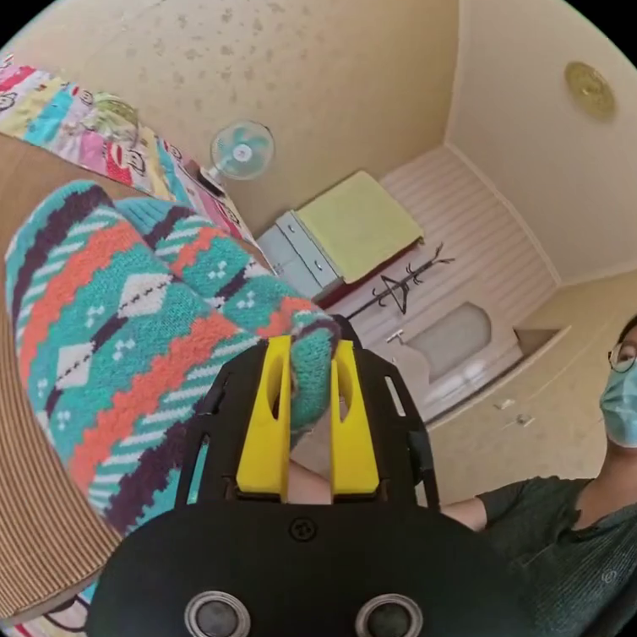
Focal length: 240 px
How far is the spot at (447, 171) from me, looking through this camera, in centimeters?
240cm, roughly.
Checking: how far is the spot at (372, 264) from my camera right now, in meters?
Its depth is about 2.37m.
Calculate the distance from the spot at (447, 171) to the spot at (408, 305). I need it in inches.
My estimate is 70in.
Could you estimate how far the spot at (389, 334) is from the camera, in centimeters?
It's 255cm away.
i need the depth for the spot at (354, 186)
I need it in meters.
2.42m.
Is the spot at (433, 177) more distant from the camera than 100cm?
Yes.
